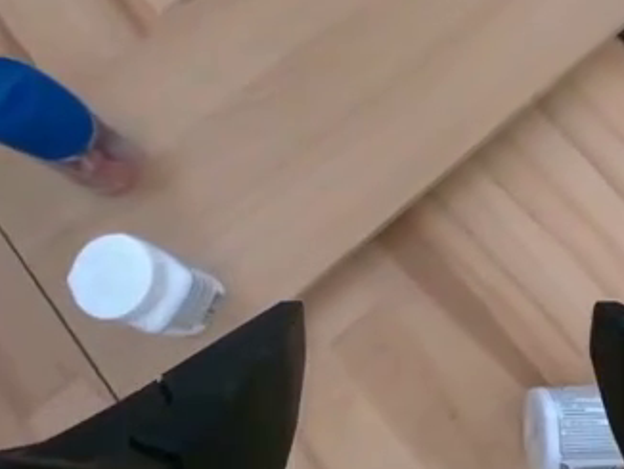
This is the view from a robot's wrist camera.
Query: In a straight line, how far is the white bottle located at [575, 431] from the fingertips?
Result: ~24.8cm
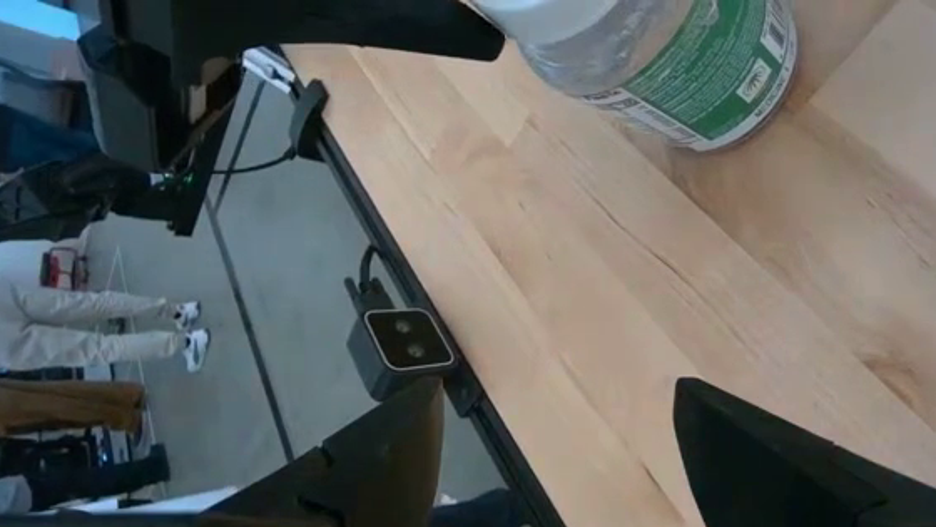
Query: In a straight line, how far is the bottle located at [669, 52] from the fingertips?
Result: ~10.1cm
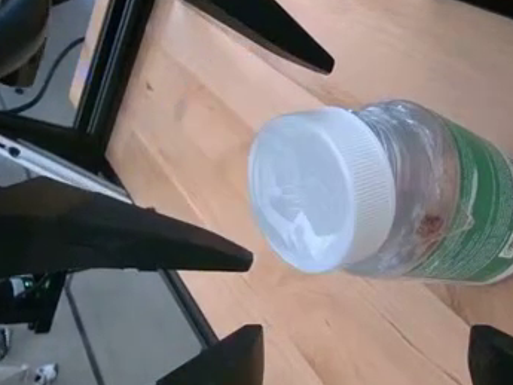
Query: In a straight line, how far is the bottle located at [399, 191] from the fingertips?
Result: ~5.0cm
